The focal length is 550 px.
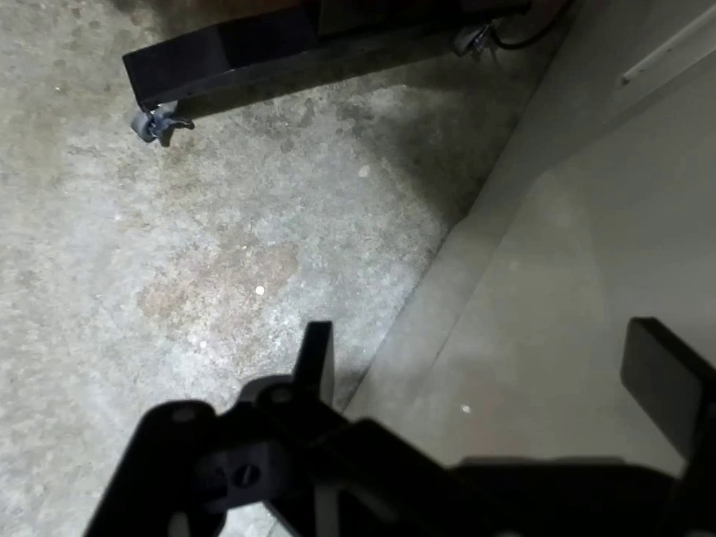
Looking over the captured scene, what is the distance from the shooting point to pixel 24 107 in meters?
0.881

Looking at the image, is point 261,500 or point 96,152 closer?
point 261,500

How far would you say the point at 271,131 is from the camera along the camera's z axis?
922 millimetres

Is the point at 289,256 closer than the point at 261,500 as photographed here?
No

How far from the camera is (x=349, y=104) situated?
944 mm

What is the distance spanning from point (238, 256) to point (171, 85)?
0.889ft

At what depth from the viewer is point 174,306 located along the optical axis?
2.848 feet

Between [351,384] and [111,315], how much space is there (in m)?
0.387

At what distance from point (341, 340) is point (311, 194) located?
9.75 inches

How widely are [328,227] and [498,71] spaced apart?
0.425 metres

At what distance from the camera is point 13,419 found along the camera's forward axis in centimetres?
82.6

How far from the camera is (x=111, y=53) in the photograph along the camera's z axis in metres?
0.908

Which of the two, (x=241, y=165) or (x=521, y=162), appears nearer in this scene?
(x=521, y=162)

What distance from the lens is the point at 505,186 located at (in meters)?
0.798

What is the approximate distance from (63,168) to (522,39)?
2.652 ft

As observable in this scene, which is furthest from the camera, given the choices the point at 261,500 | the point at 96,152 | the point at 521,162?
the point at 96,152

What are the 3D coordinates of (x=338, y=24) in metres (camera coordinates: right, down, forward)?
(-0.027, -0.347, 0.783)

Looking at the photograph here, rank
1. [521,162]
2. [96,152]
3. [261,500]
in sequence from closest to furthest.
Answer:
[261,500], [521,162], [96,152]

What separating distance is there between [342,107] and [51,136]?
0.463 m

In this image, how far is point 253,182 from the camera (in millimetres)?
907

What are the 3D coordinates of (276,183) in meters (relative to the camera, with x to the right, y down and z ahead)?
(-0.134, -0.141, 0.912)

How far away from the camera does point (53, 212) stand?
0.866m

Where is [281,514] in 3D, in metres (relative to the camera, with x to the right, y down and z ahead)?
(-0.016, 0.050, 0.112)
